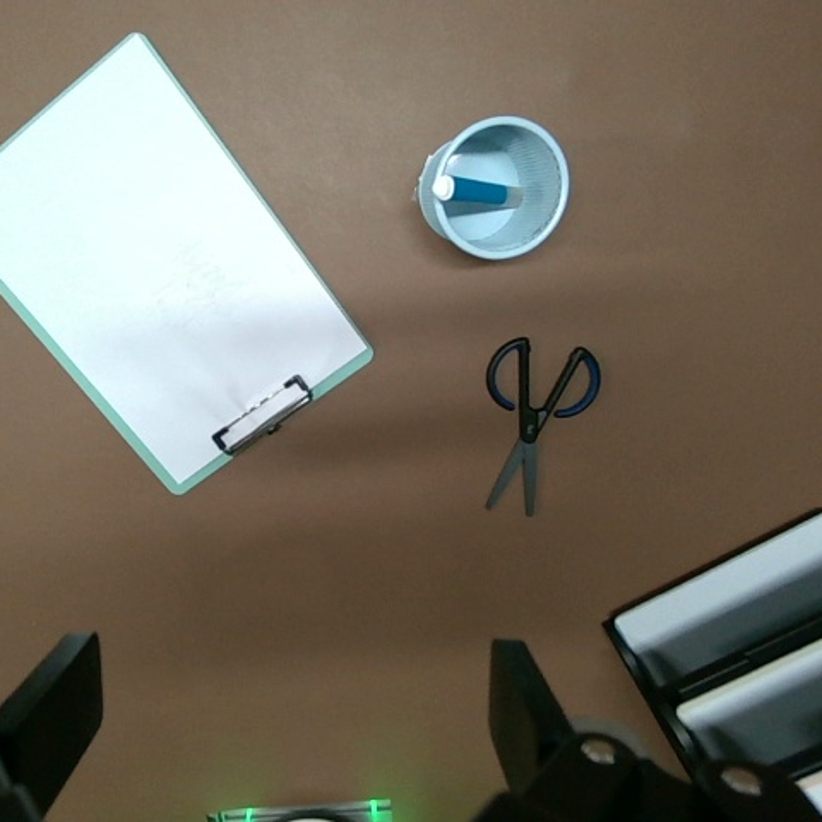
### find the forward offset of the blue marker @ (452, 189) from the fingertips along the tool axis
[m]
Approx. 0.275 m.

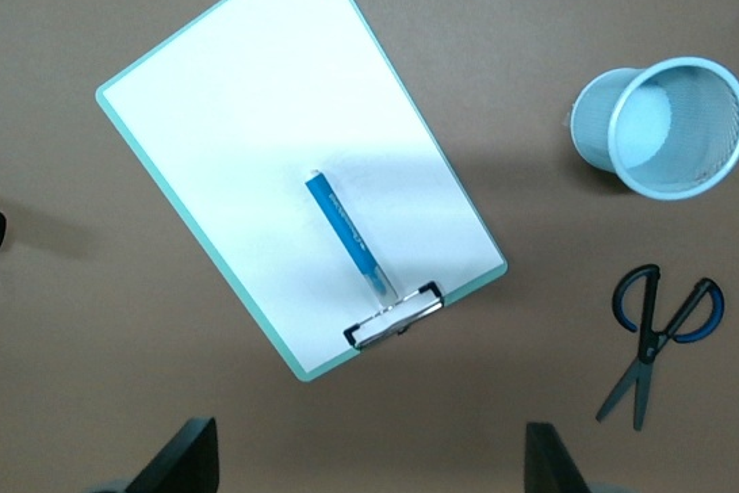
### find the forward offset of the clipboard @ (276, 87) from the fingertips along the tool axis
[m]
Approx. 0.281 m.

